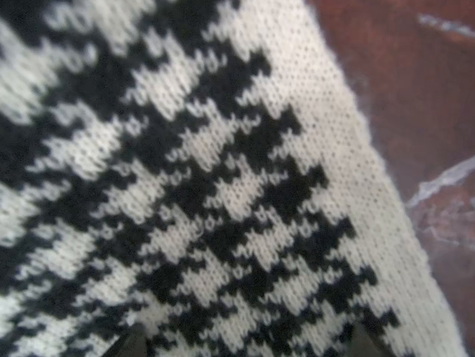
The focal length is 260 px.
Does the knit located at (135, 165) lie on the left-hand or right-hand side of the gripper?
left
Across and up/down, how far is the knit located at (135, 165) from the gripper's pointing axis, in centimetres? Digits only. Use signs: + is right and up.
-3.3, 5.9
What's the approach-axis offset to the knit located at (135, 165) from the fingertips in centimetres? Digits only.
0.8
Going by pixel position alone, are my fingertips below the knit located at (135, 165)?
yes
